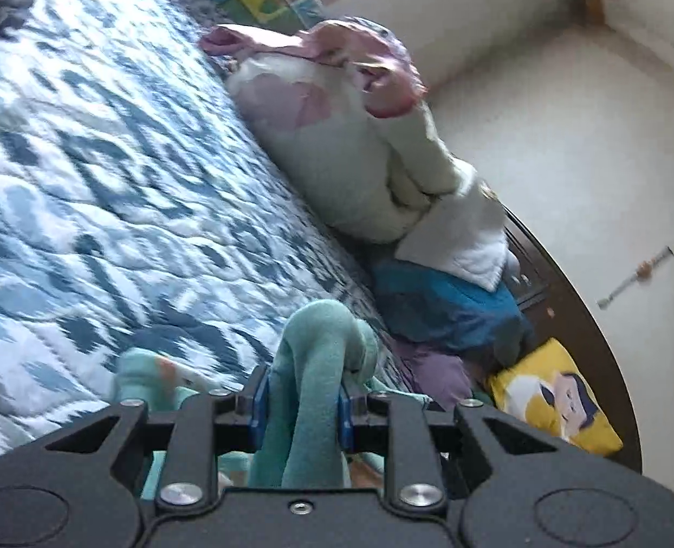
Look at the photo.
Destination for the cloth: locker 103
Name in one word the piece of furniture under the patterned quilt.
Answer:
Bed
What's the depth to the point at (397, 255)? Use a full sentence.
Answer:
The z-distance from the camera to the point at (397, 255) is 1032 millimetres.
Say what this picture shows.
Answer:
A gripper holds a teal cloth over a bed with a blue-and-white quilt, with a pale bundle of bedding and other fabrics along its edge.
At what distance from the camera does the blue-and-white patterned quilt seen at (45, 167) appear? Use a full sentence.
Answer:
In this image, the depth of the blue-and-white patterned quilt seen at (45, 167) is roughly 189 millimetres.
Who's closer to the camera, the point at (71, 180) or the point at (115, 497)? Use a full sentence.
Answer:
In the depth comparison of the point at (71, 180) and the point at (115, 497), the closer one is the point at (115, 497).
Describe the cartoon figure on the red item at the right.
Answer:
That item is yellow, not red.
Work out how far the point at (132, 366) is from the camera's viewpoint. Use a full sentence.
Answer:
From where the picture was taken, the point at (132, 366) is about 173 millimetres away.
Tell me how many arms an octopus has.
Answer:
An octopus has eight arms.
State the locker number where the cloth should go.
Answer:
The cloth should go in locker 103.
